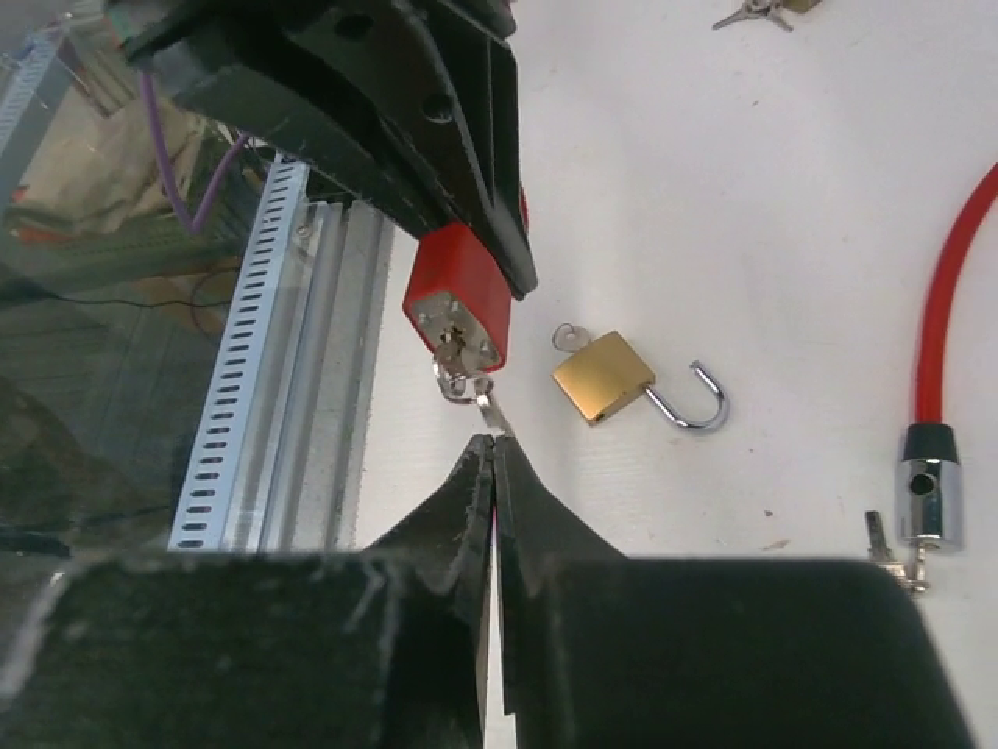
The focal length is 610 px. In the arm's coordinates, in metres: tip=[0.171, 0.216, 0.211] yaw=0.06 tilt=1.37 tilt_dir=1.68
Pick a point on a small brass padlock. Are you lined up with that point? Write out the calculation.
Small brass padlock: at (604, 375)
Going straight down, the gripper lands at: (577, 582)
Offset right in the image ≈ 0.023 m
Offset up in the image ≈ 0.113 m
Image right, in the arm's axes = (cos(yaw), sin(yaw)) = (cos(0.06), sin(0.06)) = (0.998, 0.060)
Image up, in the arm's axes = (-sin(yaw), cos(yaw)) = (-0.060, 0.998)
Move = offset right × image right + offset up × image up = 0.023 × (0.998, 0.060) + 0.113 × (-0.060, 0.998) = (0.016, 0.114) m
Target = tip + move = (0.171, 0.216) + (0.016, 0.114) = (0.187, 0.330) m
Distance to move = √(0.016² + 0.114²) = 0.115 m
Lined up (within 0.02 m)? 0.115 ≥ 0.02, so no
